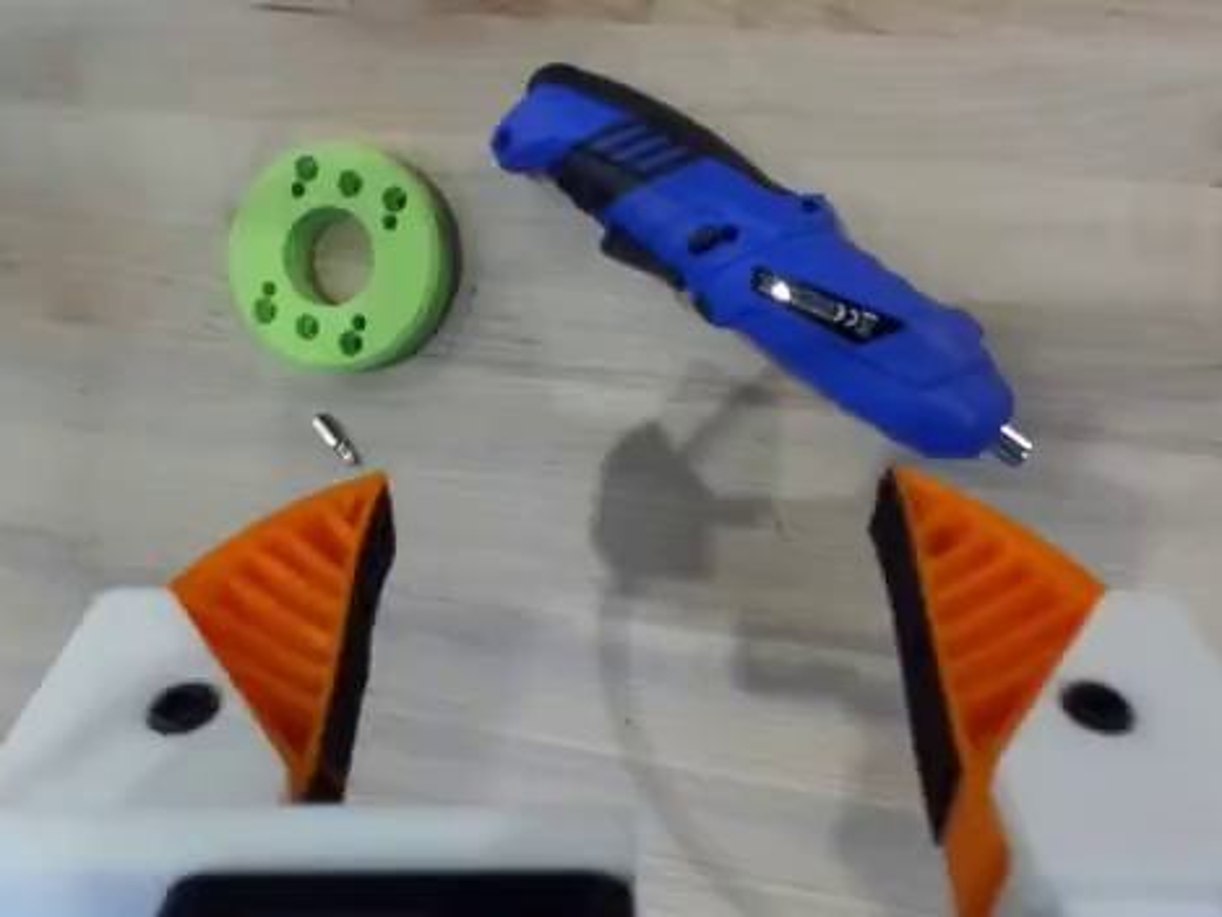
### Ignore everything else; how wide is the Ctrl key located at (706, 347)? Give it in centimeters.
No Ctrl key in view.

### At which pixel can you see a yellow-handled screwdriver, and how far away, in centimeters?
Not in this picture.

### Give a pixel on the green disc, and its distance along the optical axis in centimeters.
(347, 248), 38 cm

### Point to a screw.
(337, 441)

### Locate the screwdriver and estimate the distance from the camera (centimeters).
(762, 261), 31 cm

